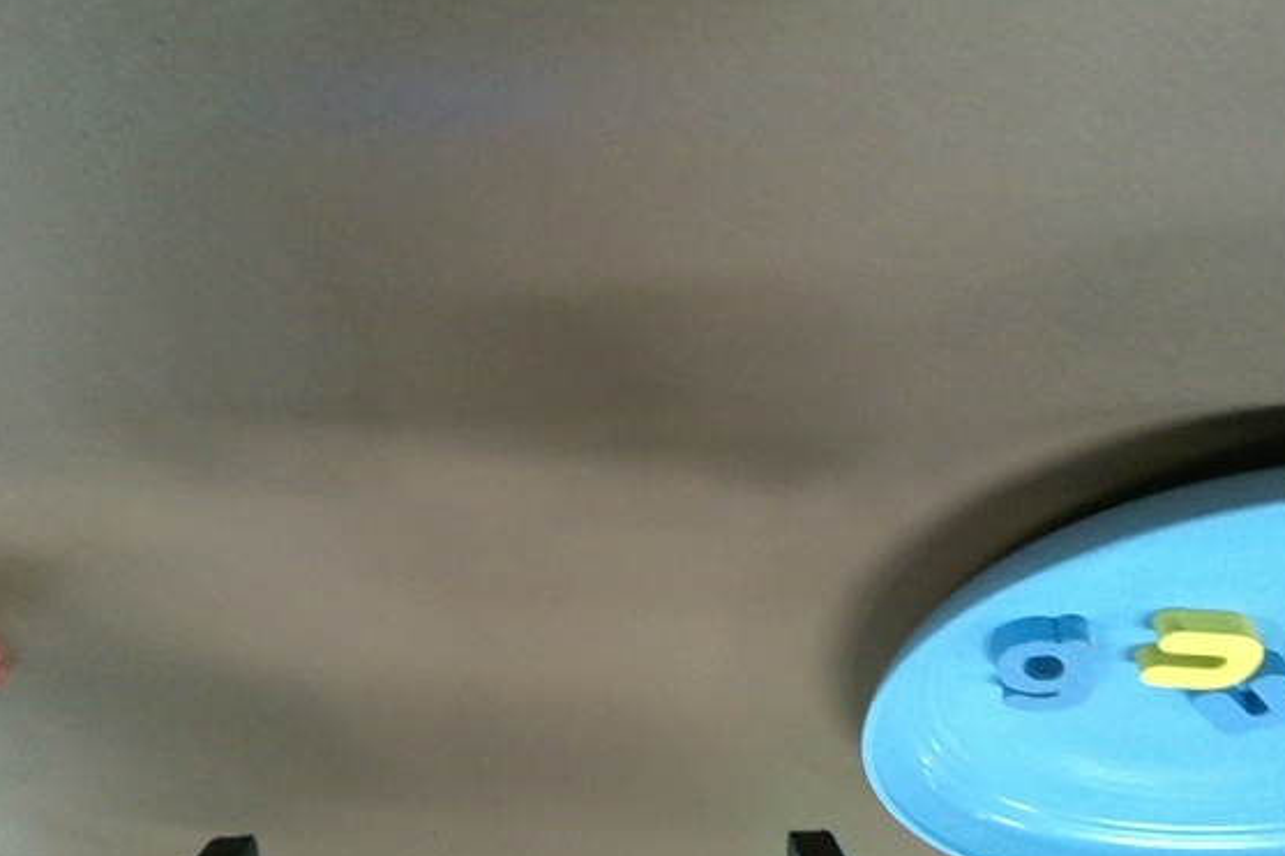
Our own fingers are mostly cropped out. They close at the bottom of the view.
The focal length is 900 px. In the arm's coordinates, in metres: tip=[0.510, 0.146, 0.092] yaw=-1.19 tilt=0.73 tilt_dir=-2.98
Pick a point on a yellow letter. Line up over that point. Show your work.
Yellow letter: pixel (1210, 649)
Where the gripper would land: (609, 484)
Gap right in the picture ~ 0.152 m
Gap up in the picture ~ -0.022 m
Picture right, in the arm's axes = (cos(yaw), sin(yaw)) = (cos(-1.19), sin(-1.19)) = (0.372, -0.928)
Picture up, in the arm's axes = (-sin(yaw), cos(yaw)) = (0.928, 0.372)
Move = gap right * picture right + gap up * picture up = 0.152 * (0.372, -0.928) + (-0.022) * (0.928, 0.372) = (0.036, -0.149) m
Goal = tip + move = (0.510, 0.146) + (0.036, -0.149) = (0.546, -0.003) m
Length of the move = sqrt(0.036**2 + (-0.149)**2) = 0.153 m
Lined up before the move (within 0.02 m)? 0.153 >= 0.02, so no
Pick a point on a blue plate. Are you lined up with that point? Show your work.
Blue plate: pixel (1096, 723)
Where the gripper would land: (609, 484)
Gap right in the picture ~ 0.146 m
Gap up in the picture ~ -0.071 m
Picture right, in the arm's axes = (cos(yaw), sin(yaw)) = (cos(-1.19), sin(-1.19)) = (0.372, -0.928)
Picture up, in the arm's axes = (-sin(yaw), cos(yaw)) = (0.928, 0.372)
Move = gap right * picture right + gap up * picture up = 0.146 * (0.372, -0.928) + (-0.071) * (0.928, 0.372) = (-0.012, -0.162) m
Goal = tip + move = (0.510, 0.146) + (-0.012, -0.162) = (0.498, -0.016) m
Length of the move = sqrt((-0.012)**2 + (-0.162)**2) = 0.162 m
Lined up (within 0.02 m)? 0.162 >= 0.02, so no
